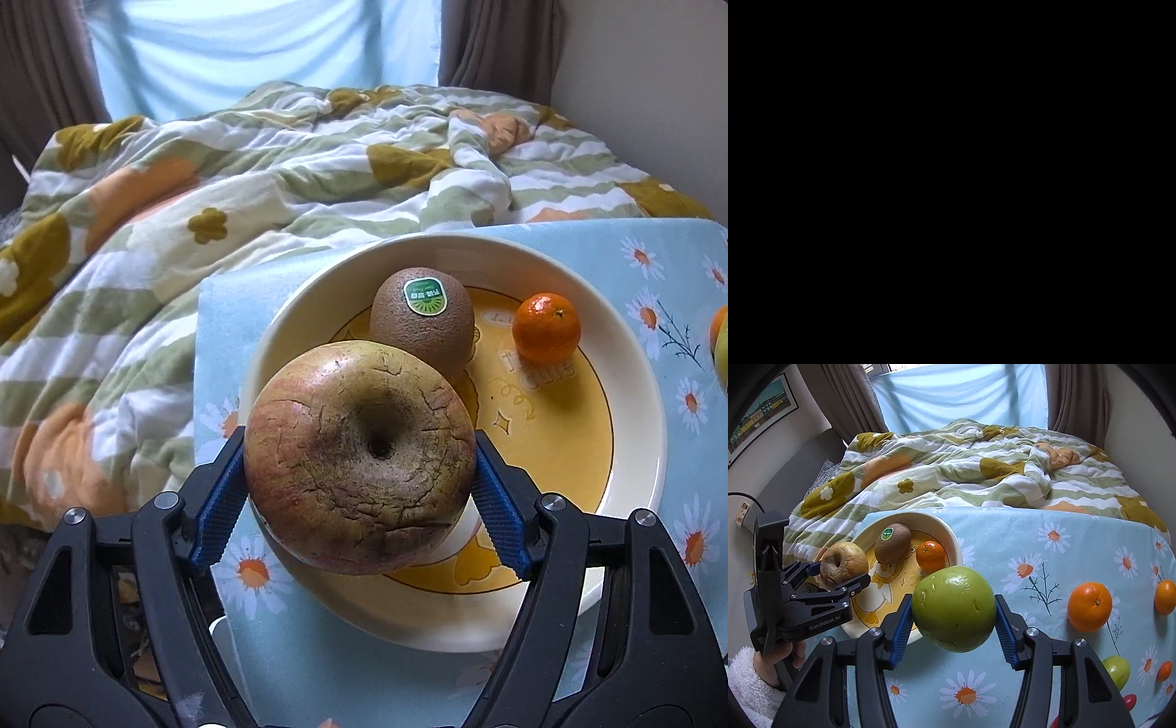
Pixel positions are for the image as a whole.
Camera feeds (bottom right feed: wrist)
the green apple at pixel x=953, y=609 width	5.0 centimeters
